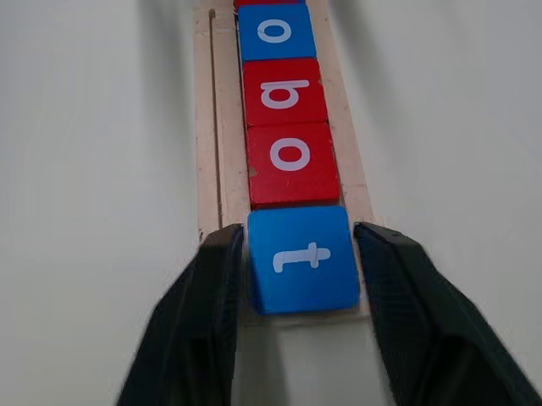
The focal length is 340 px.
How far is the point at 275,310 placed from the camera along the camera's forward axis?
0.094m

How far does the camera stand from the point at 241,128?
122 mm

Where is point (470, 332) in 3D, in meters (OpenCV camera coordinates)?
(0.038, 0.024, 0.061)

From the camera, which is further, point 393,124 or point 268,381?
point 393,124

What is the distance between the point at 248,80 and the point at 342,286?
79mm

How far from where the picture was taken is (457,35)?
151 millimetres

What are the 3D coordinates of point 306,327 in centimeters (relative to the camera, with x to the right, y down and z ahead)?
(1.2, 3.8, 10.0)

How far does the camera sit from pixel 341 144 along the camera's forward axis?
120 millimetres

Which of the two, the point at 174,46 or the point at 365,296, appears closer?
the point at 365,296

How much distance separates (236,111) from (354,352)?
0.297ft

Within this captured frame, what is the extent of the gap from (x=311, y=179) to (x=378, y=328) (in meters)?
0.048

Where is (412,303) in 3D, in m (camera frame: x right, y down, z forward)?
(0.029, 0.020, 0.067)

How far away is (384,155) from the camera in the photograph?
12.9cm

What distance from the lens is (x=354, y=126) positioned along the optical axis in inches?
5.23

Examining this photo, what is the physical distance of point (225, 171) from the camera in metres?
0.116

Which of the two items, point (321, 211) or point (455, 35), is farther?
point (455, 35)

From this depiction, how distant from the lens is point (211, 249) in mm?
86

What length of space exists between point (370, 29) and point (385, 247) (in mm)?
115

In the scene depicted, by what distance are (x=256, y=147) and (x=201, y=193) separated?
0.024 metres

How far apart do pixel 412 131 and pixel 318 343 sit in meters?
0.089

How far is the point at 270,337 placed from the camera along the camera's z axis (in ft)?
0.325
